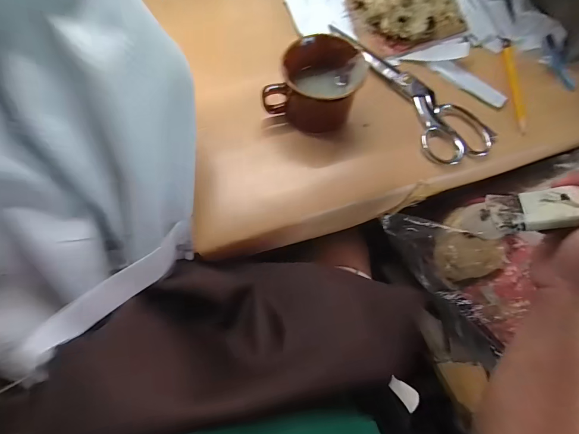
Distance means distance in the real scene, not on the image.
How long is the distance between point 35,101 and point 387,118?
352mm

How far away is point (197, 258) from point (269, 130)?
0.584 feet

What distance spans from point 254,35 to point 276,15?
0.149ft

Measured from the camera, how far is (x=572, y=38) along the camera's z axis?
45.3 centimetres

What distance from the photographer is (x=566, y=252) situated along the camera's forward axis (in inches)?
9.99

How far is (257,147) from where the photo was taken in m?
0.41

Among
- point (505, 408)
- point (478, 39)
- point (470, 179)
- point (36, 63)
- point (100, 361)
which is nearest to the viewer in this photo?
point (100, 361)

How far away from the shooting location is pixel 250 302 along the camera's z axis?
0.995ft

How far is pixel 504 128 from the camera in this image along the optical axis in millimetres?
424

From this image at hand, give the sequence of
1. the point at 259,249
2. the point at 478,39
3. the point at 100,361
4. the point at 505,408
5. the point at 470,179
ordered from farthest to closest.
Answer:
1. the point at 478,39
2. the point at 470,179
3. the point at 259,249
4. the point at 505,408
5. the point at 100,361

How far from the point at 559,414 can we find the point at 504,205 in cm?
15.9

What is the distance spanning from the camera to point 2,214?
25.6cm

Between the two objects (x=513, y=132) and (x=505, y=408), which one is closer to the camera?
(x=505, y=408)

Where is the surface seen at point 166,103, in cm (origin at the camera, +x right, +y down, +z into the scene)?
(-10.4, -9.4, 28.3)

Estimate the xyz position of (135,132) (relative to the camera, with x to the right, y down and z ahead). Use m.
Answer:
(-0.128, -0.068, 0.275)

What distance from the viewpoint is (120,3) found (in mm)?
256

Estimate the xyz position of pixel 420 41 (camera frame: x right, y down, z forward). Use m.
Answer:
(0.161, -0.217, 0.464)

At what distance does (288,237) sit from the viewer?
1.232 ft

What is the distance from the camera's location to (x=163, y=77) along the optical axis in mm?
280

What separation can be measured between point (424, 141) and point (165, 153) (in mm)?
284

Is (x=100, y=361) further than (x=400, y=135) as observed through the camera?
No

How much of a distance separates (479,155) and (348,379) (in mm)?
297

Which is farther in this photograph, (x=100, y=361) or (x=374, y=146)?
(x=374, y=146)
